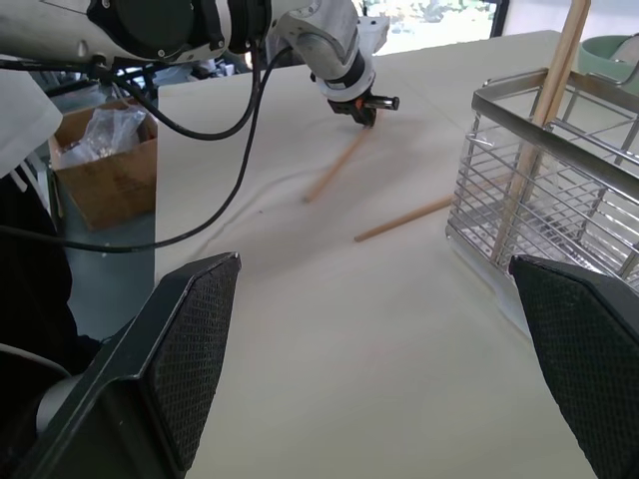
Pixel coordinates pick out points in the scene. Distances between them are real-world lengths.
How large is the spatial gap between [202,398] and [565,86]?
0.294m

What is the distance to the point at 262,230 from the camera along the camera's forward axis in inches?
14.96

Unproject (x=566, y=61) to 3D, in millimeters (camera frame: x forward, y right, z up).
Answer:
(242, 157, 111)

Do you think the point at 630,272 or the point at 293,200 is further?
the point at 293,200

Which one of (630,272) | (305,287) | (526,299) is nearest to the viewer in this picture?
(526,299)

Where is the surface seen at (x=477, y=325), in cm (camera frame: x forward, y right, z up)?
(29.0, 12.1, -6.4)

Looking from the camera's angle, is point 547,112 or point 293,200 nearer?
point 547,112

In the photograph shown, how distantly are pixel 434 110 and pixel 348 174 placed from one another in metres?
0.200

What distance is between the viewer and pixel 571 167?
0.681 ft

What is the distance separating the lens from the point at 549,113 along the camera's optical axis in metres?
0.269

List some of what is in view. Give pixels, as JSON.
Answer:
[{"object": "cardboard box", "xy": [100, 164]}]

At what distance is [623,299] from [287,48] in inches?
15.89

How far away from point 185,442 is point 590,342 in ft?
0.242

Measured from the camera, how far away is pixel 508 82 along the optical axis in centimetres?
27.5

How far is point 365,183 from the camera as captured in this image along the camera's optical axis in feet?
1.406

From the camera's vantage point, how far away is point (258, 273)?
0.339 metres

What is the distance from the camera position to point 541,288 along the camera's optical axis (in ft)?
0.286

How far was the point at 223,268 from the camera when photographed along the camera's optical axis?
0.296 ft
